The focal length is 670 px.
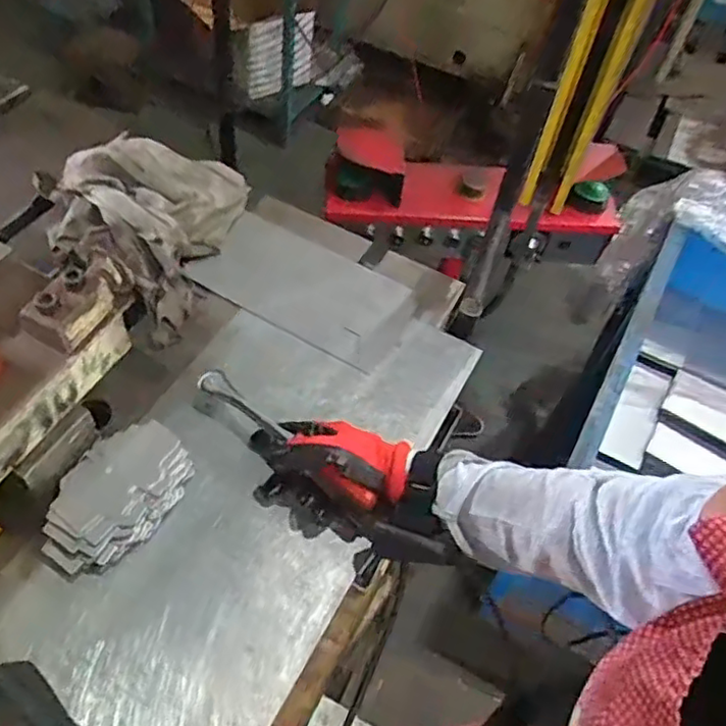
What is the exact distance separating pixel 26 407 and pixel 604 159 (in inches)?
46.92

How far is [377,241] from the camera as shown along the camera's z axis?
4.404 feet

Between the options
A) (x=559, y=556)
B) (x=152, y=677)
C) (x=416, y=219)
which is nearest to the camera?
(x=559, y=556)

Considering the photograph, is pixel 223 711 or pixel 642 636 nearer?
pixel 642 636

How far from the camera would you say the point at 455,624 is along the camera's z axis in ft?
5.214

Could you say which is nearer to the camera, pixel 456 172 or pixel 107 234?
pixel 107 234

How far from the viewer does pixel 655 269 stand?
1.566 meters

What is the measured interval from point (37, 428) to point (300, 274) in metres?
0.365

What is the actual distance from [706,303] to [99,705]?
5.111 feet

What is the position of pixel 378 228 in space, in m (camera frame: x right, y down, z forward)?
(0.031, -0.266, 1.324)

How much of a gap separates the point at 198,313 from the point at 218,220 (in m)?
0.133

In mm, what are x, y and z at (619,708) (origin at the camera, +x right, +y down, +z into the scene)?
(100, 135, 261)

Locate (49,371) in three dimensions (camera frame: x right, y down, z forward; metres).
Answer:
(-0.251, 0.007, 0.535)

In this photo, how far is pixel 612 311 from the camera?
1904mm

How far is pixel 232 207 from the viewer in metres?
0.828

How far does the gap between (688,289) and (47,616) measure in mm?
1523

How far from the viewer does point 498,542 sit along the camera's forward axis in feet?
1.708

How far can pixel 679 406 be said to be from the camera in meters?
1.567

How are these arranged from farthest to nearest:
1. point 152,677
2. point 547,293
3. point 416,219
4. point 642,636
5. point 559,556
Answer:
point 547,293 → point 416,219 → point 152,677 → point 559,556 → point 642,636

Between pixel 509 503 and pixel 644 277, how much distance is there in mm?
1255

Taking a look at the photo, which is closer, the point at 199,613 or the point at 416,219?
the point at 199,613

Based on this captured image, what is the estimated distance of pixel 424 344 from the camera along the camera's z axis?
75.4 centimetres

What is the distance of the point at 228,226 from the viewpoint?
81.5 centimetres
